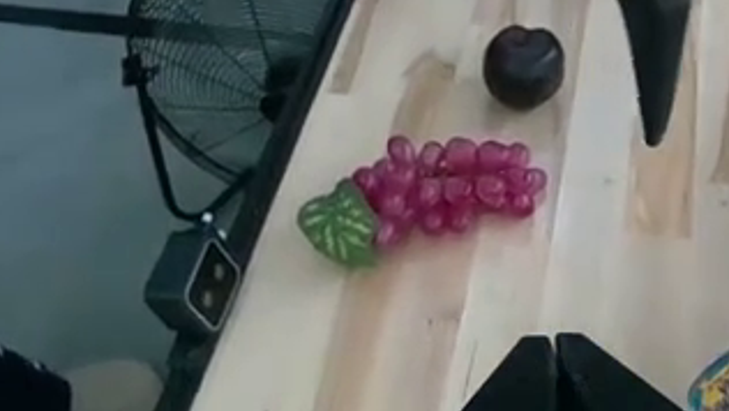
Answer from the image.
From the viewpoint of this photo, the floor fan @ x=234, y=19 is 1259 millimetres away.
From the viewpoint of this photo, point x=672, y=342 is 408 millimetres away.
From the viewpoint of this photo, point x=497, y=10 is 596 millimetres away.
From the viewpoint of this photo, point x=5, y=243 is 1659 millimetres away.
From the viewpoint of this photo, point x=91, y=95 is 1884 millimetres away.
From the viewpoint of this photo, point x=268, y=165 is 540 millimetres away.
